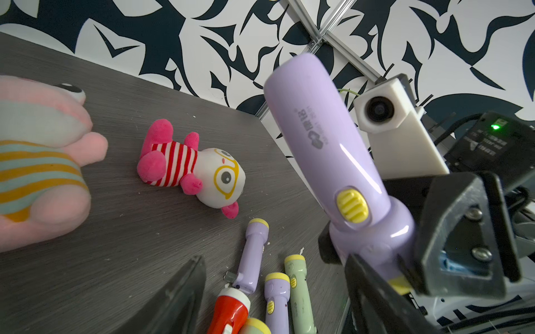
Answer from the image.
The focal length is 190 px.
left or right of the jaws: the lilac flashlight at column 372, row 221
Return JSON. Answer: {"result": "right"}
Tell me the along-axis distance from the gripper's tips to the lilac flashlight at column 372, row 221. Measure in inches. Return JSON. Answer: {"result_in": 0.2}
